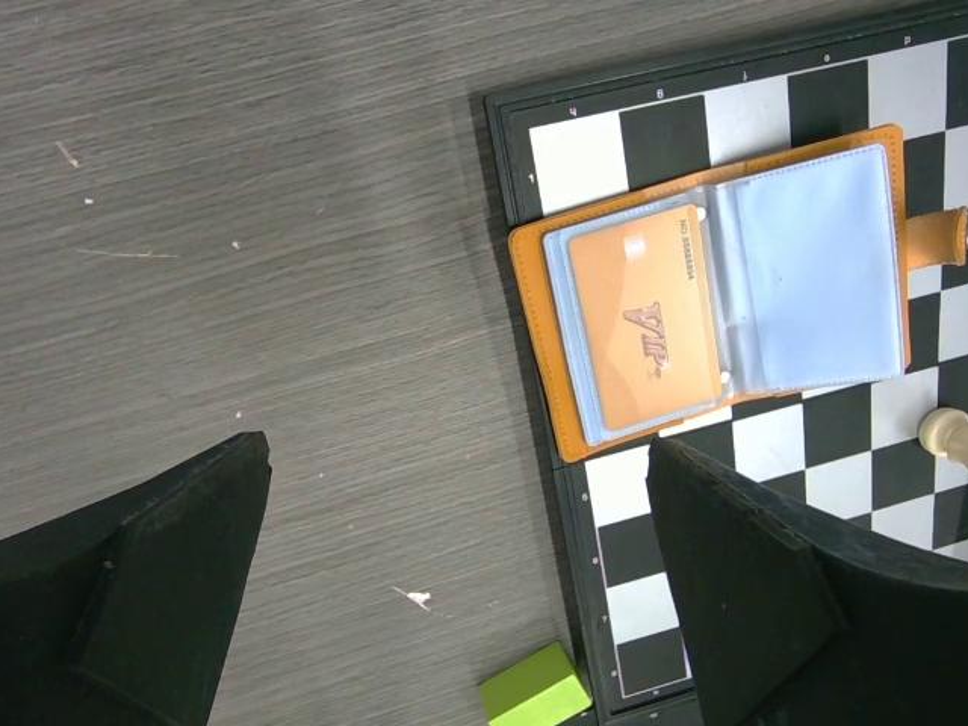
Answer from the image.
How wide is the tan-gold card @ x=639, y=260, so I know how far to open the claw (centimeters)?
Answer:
The span of the tan-gold card @ x=639, y=260 from edge to edge is 5.4 centimetres.
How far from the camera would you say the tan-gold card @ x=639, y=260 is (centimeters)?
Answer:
From the viewpoint of this photo, the tan-gold card @ x=639, y=260 is 26.1 centimetres away.
